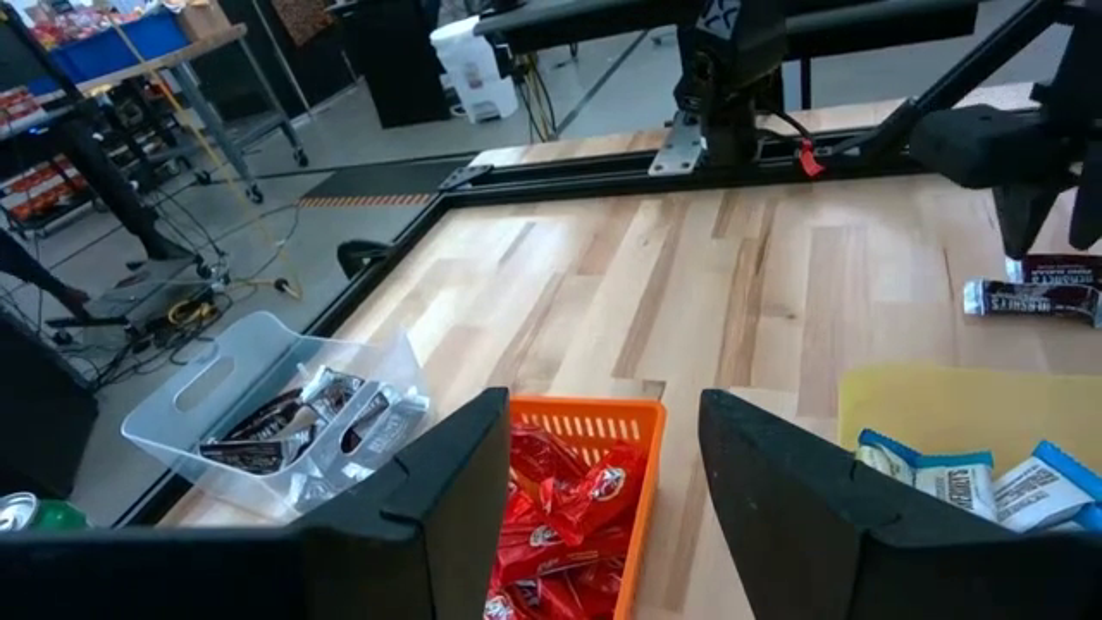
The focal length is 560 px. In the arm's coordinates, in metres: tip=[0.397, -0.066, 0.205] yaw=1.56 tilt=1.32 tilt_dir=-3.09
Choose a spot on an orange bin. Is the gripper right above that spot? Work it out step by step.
Orange bin: at (594, 422)
Where the gripper would land: below the picture
Gap right in the picture: about -0.026 m
Gap up in the picture: about 0.155 m
Picture right, in the arm's axes = (cos(yaw), sin(yaw)) = (cos(1.56), sin(1.56)) = (0.011, 1.000)
Picture up, in the arm's axes = (-sin(yaw), cos(yaw)) = (-1.000, 0.011)
Move = gap right * picture right + gap up * picture up = -0.026 * (0.011, 1.000) + 0.155 * (-1.000, 0.011) = (-0.155, -0.024) m
Goal = tip + move = (0.397, -0.066) + (-0.155, -0.024) = (0.242, -0.090) m
Distance to move = sqrt((-0.155)^2 + (-0.024)^2) = 0.157 m
Lined up (within 0.02 m)? 0.157 >= 0.02, so no
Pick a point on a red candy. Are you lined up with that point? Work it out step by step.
Red candy: at (582, 507)
Where the gripper would land: below the picture
Gap right in the picture: about -0.034 m
Gap up in the picture: about 0.096 m
Picture right, in the arm's axes = (cos(yaw), sin(yaw)) = (cos(1.56), sin(1.56)) = (0.011, 1.000)
Picture up, in the arm's axes = (-sin(yaw), cos(yaw)) = (-1.000, 0.011)
Move = gap right * picture right + gap up * picture up = -0.034 * (0.011, 1.000) + 0.096 * (-1.000, 0.011) = (-0.096, -0.033) m
Goal = tip + move = (0.397, -0.066) + (-0.096, -0.033) = (0.301, -0.099) m
Distance to move = sqrt((-0.096)^2 + (-0.033)^2) = 0.102 m
Lined up (within 0.02 m)? 0.102 >= 0.02, so no
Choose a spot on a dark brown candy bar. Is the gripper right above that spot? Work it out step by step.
Dark brown candy bar: at (992, 298)
Where the gripper would land: below the picture
Gap right in the picture: about 0.239 m
Gap up in the picture: about 0.225 m
Picture right, in the arm's axes = (cos(yaw), sin(yaw)) = (cos(1.56), sin(1.56)) = (0.011, 1.000)
Picture up, in the arm's axes = (-sin(yaw), cos(yaw)) = (-1.000, 0.011)
Move = gap right * picture right + gap up * picture up = 0.239 * (0.011, 1.000) + 0.225 * (-1.000, 0.011) = (-0.222, 0.241) m
Goal = tip + move = (0.397, -0.066) + (-0.222, 0.241) = (0.175, 0.175) m
Distance to move = sqrt((-0.222)^2 + 0.241^2) = 0.328 m
Lined up (within 0.02 m)? 0.328 >= 0.02, so no
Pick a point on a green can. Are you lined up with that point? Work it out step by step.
Green can: at (28, 514)
Where the gripper would land: below the picture
Gap right in the picture: about -0.312 m
Gap up in the picture: about 0.093 m
Picture right, in the arm's axes = (cos(yaw), sin(yaw)) = (cos(1.56), sin(1.56)) = (0.011, 1.000)
Picture up, in the arm's axes = (-sin(yaw), cos(yaw)) = (-1.000, 0.011)
Move = gap right * picture right + gap up * picture up = -0.312 * (0.011, 1.000) + 0.093 * (-1.000, 0.011) = (-0.096, -0.311) m
Goal = tip + move = (0.397, -0.066) + (-0.096, -0.311) = (0.301, -0.377) m
Distance to move = sqrt((-0.096)^2 + (-0.311)^2) = 0.325 m
Lined up (within 0.02 m)? 0.325 >= 0.02, so no
